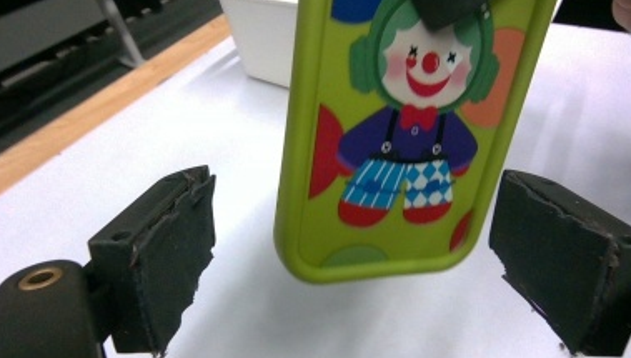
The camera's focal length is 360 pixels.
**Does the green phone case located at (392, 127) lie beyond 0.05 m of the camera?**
Yes.

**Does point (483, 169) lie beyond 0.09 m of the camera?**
Yes.

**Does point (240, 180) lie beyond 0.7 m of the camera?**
No.

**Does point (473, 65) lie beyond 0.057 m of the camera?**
Yes.

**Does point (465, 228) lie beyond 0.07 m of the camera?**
Yes.

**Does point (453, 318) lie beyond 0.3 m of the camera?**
No.

